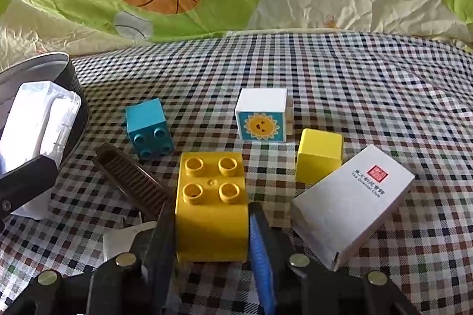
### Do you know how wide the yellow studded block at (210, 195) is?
I'd put it at 3.1 centimetres.

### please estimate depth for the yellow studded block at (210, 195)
That's 11.5 centimetres.

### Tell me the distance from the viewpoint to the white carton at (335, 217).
Looks like 12.2 centimetres.

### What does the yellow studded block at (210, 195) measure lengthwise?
Around 5.2 centimetres long.

